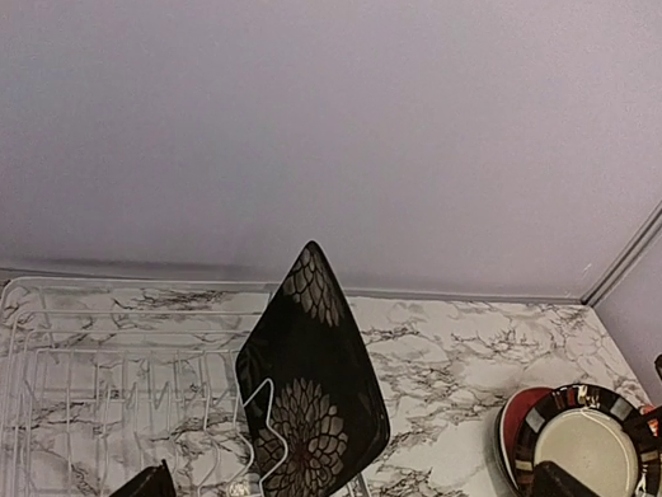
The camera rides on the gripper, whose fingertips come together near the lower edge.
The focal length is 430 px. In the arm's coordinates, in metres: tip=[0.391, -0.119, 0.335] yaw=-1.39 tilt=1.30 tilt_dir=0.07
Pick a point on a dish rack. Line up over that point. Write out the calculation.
Dish rack: at (111, 387)
Spot straight below the gripper: below the image
Gap right in the image ≈ -0.153 m
Gap up in the image ≈ 0.188 m
Image right, in the arm's axes = (cos(yaw), sin(yaw)) = (cos(-1.39), sin(-1.39)) = (0.180, -0.984)
Image up, in the arm's axes = (-sin(yaw), cos(yaw)) = (0.984, 0.180)
Move = gap right × image right + gap up × image up = -0.153 × (0.180, -0.984) + 0.188 × (0.984, 0.180) = (0.157, 0.184) m
Target = tip + move = (0.391, -0.119) + (0.157, 0.184) = (0.548, 0.065) m
Length of the move = √(0.157² + 0.184²) = 0.242 m
Lined up before moving (within 0.02 m)? 0.242 ≥ 0.02, so no
